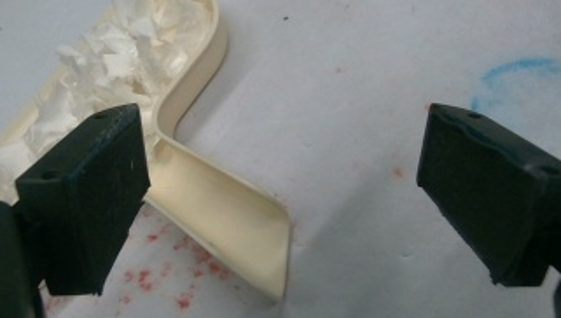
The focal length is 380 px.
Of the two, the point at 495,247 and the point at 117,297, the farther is the point at 117,297.
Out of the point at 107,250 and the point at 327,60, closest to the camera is the point at 107,250.
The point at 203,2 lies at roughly 18.8 cm from the camera.
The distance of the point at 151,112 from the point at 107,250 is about 10.3 cm.
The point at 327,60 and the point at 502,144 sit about 10.3 cm from each other.
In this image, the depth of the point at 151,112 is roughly 17.3 cm.
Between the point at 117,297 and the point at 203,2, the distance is 14.2 cm.
